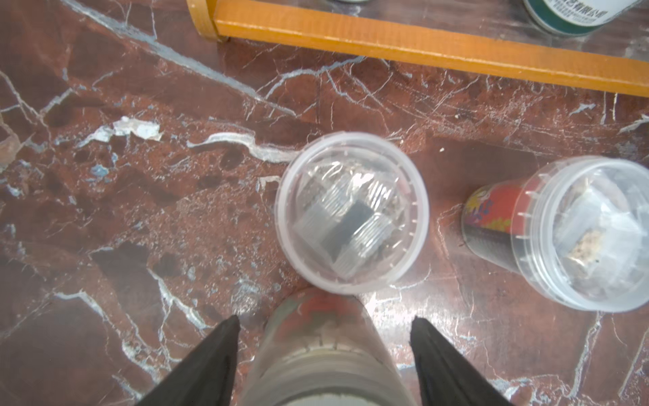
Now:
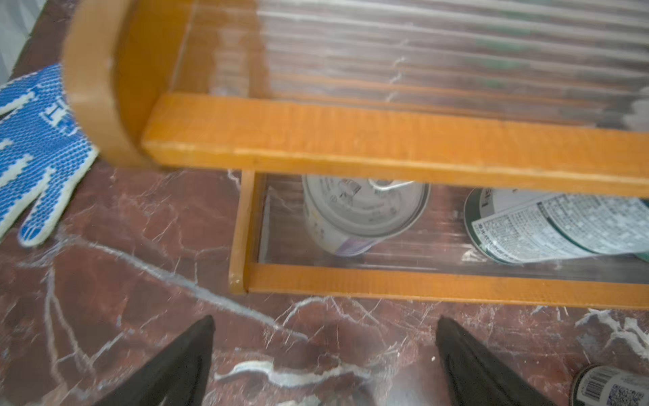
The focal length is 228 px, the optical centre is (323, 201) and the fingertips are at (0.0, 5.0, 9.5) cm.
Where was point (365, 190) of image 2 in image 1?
out of view
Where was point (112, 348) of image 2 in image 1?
[63, 104]
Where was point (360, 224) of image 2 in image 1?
out of view
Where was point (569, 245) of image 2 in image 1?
out of view
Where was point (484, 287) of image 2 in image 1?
[528, 55]
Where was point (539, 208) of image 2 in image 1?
out of view
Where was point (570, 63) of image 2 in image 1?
out of view
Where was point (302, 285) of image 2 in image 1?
[288, 25]
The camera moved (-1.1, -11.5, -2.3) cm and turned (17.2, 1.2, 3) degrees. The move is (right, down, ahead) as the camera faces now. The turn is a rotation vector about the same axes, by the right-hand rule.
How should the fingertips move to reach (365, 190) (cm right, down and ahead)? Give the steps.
Same point in image 1: out of view, so can't triangulate
Depth by eye ≈ 13.0 cm
Right of the camera = (x − centre x) × depth ÷ focal length = (365 − 323) × 13.0 ÷ 228 = 2.4 cm
Down from the camera = (y − centre y) × depth ÷ focal length = (190 − 201) × 13.0 ÷ 228 = -0.6 cm
From the fingertips = (right, down, depth) − fingertips = (2.4, -0.6, 13.0) − (0.0, 5.0, 9.5) = (2.4, -5.6, 3.5) cm
Between the fingers? no
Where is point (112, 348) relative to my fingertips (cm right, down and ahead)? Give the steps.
Same point in image 1: (63, 104)
Lens distortion: small, but non-square pixels can throw off triangulation
Depth by eye ≈ 18.3 cm
Right of the camera ≈ -17.0 cm
Down from the camera ≈ 11.1 cm
From the fingertips = (right, down, depth) − fingertips = (-17.0, 11.1, 18.3) − (0.0, 5.0, 9.5) = (-17.0, 6.1, 8.8) cm
Between the fingers? no
